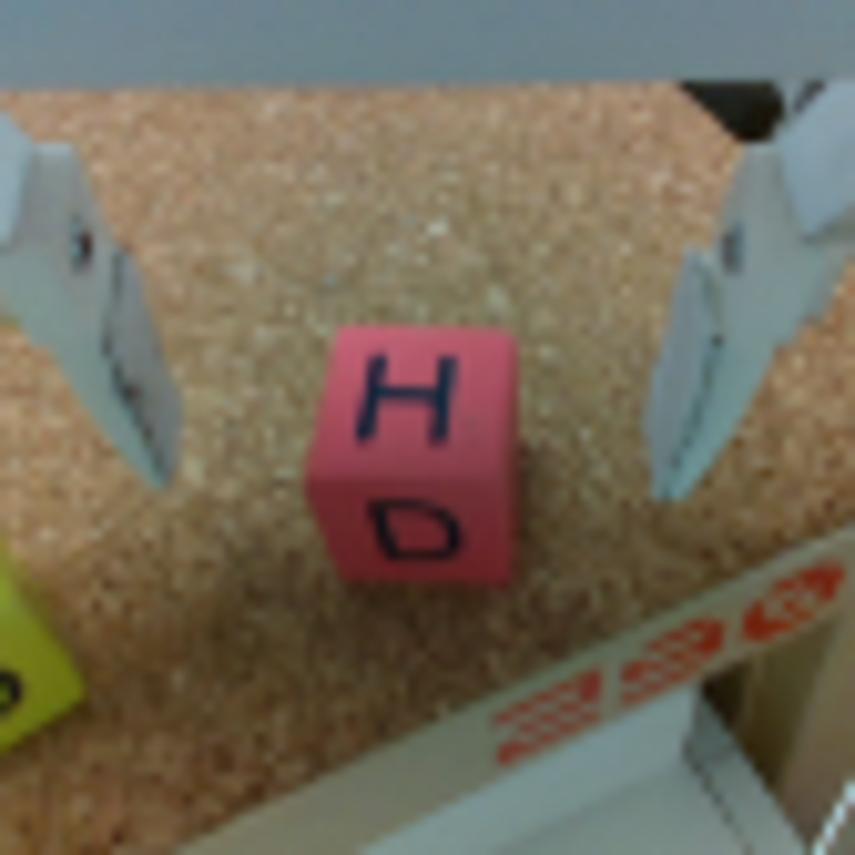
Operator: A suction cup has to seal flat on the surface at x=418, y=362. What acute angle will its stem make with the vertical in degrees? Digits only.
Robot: 0
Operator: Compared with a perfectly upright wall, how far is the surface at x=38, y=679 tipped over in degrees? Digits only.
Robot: 3
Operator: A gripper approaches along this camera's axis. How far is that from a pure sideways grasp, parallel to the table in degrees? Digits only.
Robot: 51
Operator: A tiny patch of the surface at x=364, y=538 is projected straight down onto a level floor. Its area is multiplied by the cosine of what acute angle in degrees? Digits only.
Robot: 89
